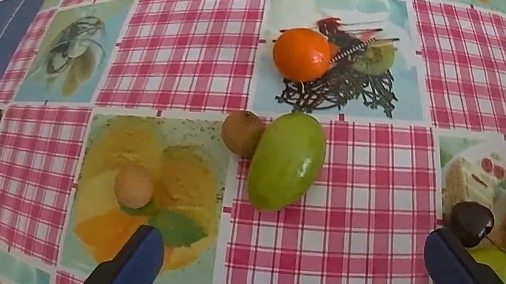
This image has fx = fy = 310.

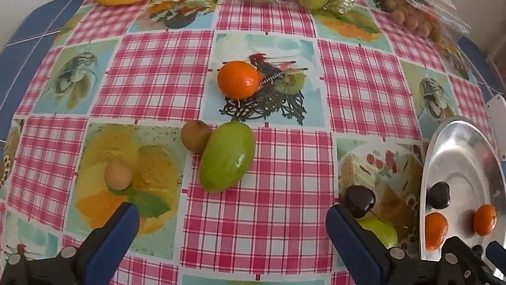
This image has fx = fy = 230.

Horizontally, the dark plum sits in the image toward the right.
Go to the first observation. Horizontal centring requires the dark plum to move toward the left.
